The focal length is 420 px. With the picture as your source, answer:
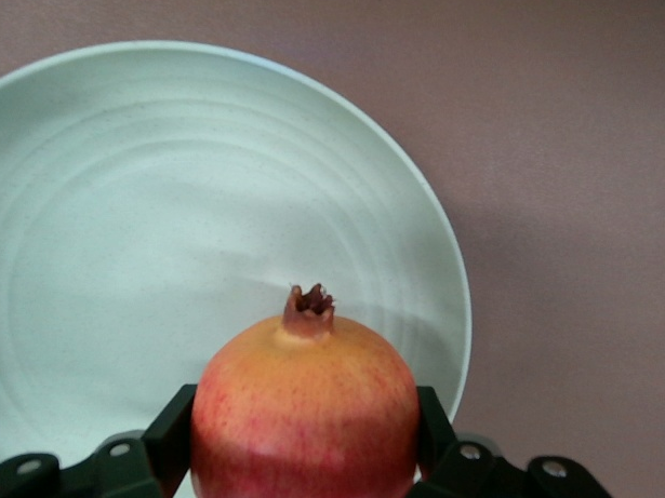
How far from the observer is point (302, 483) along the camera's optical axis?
10.4 centimetres

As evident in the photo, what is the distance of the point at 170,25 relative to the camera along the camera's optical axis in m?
0.162

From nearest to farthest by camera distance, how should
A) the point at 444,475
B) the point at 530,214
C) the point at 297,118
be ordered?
the point at 444,475, the point at 297,118, the point at 530,214

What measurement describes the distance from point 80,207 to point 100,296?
0.038m

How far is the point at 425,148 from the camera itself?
17.8 cm

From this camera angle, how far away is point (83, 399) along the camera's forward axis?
0.609ft

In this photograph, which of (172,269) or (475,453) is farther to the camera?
(172,269)

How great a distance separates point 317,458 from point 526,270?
0.136 meters

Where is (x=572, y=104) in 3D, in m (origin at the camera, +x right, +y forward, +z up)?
(0.105, 0.179, 0.063)

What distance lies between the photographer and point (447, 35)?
0.170 metres

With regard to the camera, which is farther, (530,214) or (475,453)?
(530,214)

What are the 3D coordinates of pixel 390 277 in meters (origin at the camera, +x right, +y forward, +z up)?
(0.025, 0.180, -0.012)

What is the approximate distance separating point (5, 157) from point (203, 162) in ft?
0.232

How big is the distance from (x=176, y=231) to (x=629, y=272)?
0.689ft

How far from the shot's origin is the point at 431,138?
17.8 centimetres

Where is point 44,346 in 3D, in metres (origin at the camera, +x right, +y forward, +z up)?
(-0.123, 0.179, -0.042)

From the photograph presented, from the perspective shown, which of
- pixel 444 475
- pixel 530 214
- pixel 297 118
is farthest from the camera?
pixel 530 214

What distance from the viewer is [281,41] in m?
0.166

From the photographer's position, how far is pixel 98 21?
16.0 cm

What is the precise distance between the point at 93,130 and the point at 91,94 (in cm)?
1.4

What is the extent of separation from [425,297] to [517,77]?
102 millimetres

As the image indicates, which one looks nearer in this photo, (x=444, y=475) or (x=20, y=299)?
(x=444, y=475)

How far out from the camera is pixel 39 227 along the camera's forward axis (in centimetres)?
16.9
